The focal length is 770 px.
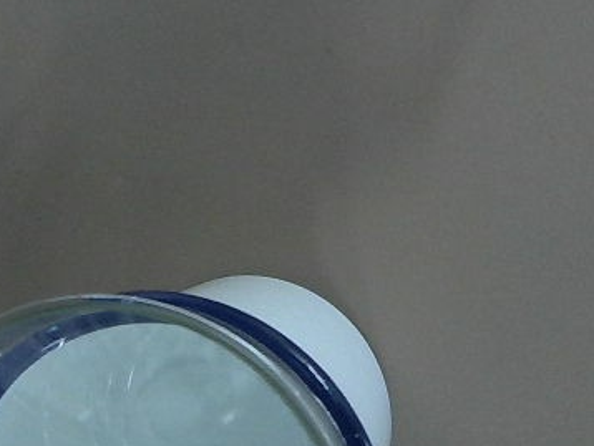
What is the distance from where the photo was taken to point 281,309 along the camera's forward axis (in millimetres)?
260

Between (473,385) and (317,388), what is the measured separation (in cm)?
9.2

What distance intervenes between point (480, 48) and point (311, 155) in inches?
2.71

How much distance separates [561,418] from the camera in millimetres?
261

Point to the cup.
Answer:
[299, 342]

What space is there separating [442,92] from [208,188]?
90 mm

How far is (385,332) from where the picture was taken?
27.0 cm

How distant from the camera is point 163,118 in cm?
28.2

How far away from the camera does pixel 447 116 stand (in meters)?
0.26

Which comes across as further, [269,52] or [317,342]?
[269,52]

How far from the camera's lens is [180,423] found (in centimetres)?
19.5

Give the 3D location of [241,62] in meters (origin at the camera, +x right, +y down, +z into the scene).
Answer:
(-0.020, -0.058, 0.275)

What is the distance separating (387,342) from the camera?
0.887 ft

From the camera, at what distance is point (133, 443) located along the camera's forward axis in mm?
199

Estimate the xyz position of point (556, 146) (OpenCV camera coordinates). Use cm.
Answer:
(8.7, -2.6, 25.7)

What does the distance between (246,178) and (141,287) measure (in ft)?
0.18

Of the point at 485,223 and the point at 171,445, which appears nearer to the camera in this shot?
the point at 171,445
